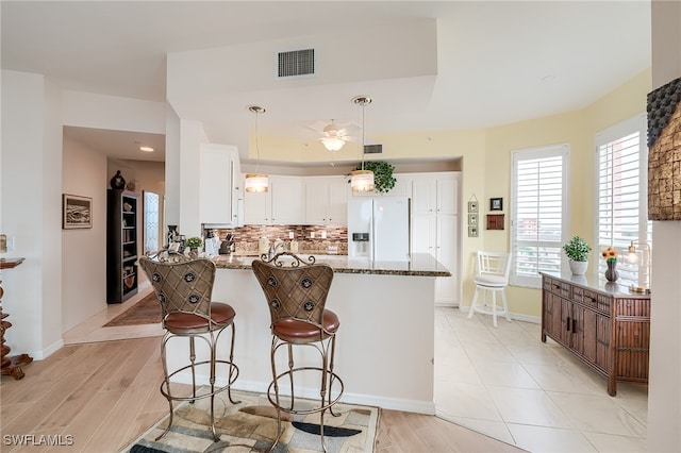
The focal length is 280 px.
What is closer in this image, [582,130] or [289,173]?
[582,130]

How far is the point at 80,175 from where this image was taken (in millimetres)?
3885

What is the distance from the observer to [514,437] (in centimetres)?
191

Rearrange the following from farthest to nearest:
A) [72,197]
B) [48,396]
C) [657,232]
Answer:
[72,197]
[48,396]
[657,232]

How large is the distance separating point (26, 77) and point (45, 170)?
94cm

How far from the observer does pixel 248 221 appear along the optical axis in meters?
5.12

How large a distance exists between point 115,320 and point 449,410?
455 cm

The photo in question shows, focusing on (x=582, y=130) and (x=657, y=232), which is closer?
(x=657, y=232)

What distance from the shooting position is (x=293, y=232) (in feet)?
18.1

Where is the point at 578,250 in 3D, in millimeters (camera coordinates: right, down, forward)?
(2625, 264, 3105)

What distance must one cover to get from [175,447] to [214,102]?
8.56 feet

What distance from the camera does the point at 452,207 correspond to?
4832mm

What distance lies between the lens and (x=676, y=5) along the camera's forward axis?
122 cm

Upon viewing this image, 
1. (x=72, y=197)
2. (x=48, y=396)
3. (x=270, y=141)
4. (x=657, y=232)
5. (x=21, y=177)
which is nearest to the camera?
(x=657, y=232)

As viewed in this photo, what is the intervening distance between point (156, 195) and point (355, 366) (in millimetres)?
6287

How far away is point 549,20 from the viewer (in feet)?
6.96

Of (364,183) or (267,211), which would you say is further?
(267,211)

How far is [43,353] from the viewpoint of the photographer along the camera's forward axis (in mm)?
2930

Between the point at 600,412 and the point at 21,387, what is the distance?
473 centimetres

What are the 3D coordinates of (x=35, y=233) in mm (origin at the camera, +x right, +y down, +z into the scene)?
(-3145, 71, 2902)

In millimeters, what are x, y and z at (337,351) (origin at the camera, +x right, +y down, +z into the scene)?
(-22, 1015, 2283)

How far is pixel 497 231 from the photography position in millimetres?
4457

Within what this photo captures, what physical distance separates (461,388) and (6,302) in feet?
14.8
